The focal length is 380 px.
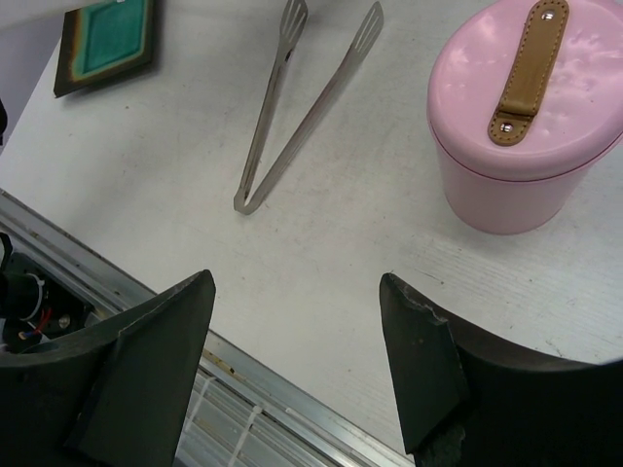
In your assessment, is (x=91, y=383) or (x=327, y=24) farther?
(x=327, y=24)

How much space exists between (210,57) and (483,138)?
1.457ft

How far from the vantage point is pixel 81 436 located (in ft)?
0.220

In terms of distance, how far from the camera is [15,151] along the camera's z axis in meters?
0.660

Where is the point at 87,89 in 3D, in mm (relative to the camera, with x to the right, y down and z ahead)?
(-370, -247, 620)

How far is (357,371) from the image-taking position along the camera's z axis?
1.195ft

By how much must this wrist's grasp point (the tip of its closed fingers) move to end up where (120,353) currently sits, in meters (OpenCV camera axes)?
(-0.033, 0.007, -0.071)

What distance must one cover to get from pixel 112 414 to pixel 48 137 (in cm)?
71.8

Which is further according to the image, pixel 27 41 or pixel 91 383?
pixel 27 41

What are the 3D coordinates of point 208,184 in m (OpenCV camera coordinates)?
(-0.130, -0.069, 0.480)

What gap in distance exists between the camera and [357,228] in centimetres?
39.4

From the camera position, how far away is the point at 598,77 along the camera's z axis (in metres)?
0.185

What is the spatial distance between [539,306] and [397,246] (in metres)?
0.132

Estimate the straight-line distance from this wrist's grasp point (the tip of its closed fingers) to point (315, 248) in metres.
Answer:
0.258

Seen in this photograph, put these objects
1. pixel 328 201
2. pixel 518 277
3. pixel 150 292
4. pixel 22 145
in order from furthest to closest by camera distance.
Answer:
1. pixel 22 145
2. pixel 150 292
3. pixel 328 201
4. pixel 518 277

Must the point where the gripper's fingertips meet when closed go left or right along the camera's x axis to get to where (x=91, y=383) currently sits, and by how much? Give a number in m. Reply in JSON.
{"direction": "left", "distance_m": 0.034}

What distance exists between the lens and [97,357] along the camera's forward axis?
71 millimetres

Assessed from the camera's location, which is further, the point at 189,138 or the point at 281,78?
the point at 189,138

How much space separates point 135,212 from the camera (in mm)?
519

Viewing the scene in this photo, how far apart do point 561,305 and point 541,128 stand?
0.616 feet

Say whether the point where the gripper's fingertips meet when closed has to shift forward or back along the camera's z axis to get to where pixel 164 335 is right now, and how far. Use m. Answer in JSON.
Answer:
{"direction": "back", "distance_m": 0.048}

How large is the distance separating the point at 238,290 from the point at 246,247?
0.163 feet

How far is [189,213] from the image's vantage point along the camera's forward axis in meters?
0.483

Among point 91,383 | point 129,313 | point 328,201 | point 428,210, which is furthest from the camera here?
point 328,201

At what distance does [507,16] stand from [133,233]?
18.75 inches

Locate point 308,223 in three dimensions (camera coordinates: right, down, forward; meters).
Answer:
(-0.004, -0.018, 0.417)

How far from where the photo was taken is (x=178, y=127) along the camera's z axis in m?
0.521
